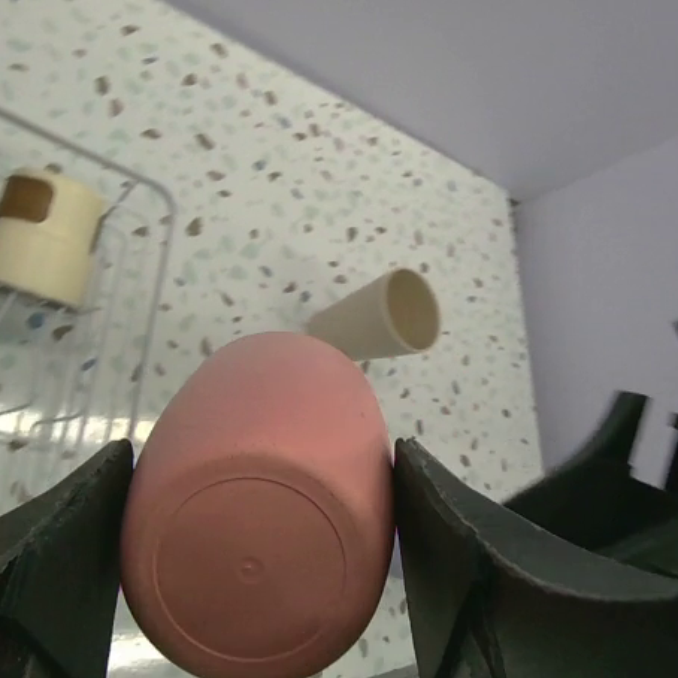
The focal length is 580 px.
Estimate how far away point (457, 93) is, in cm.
79.2
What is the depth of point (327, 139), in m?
0.745
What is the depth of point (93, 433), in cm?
47.5
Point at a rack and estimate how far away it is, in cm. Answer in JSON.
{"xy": [157, 242], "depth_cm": 55.2}
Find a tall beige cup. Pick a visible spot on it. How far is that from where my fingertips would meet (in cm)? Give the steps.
Where the fingertips would meet: pixel (269, 447), depth ≈ 14.8 cm
Tall beige cup: pixel (378, 317), depth ≈ 55.0 cm
Ahead = object depth − fingertip depth = 55.0 − 14.8 = 40.2 cm
Right of the fingertips ≈ 8.0 cm
Down from the fingertips ≈ -5.6 cm
Straight-line distance = √(ahead² + right² + down²) = √(40.2² + 8.0² + (-5.6)²) = 41.4 cm
